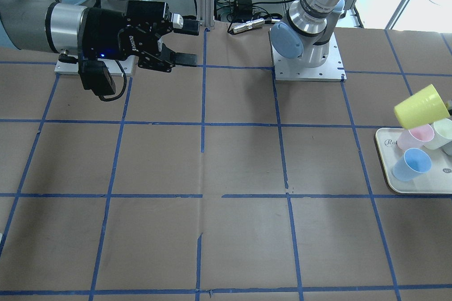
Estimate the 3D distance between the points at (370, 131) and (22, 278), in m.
1.033
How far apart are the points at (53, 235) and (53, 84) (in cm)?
51.6
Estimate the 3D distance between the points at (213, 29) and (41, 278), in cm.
96.6
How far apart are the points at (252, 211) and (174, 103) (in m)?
0.429
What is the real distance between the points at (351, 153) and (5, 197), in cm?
98.2
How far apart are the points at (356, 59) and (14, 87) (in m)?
1.180
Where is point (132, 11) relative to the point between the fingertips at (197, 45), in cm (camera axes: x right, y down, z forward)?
-8.3, -2.2, -7.6
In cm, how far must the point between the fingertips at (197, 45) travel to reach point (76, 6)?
18.7
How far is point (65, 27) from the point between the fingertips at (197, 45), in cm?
19.5
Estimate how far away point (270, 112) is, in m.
1.003
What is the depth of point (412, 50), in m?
1.180
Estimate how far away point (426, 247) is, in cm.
81.1
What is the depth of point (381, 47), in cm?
118.2
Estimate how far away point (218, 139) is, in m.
0.946
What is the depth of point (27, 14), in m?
0.445
